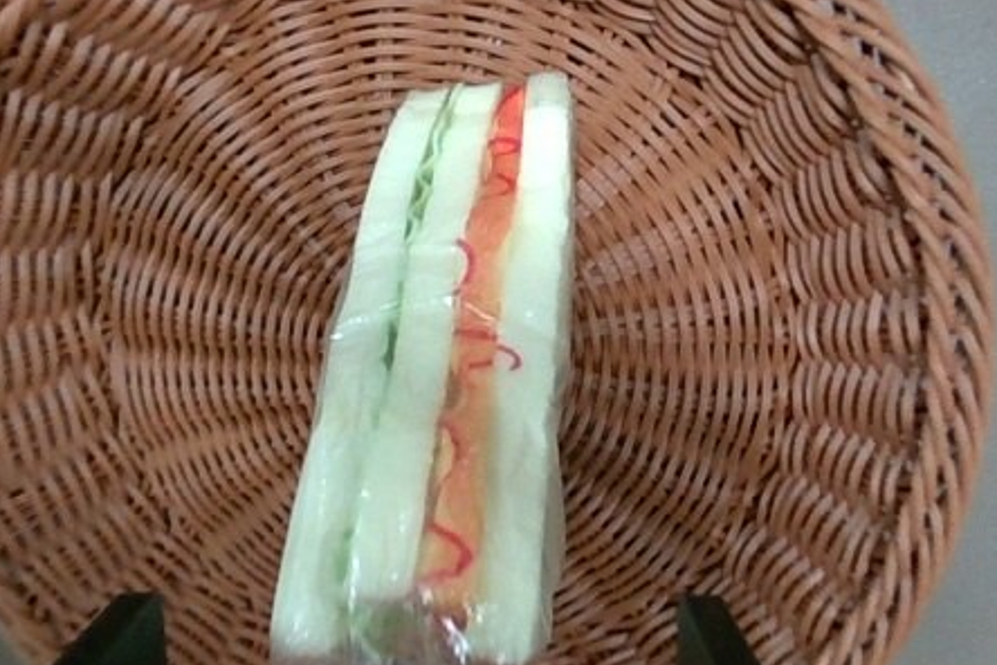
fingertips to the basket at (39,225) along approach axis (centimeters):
11
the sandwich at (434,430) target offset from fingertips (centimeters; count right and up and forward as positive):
+0, +3, +1
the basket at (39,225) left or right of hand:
left
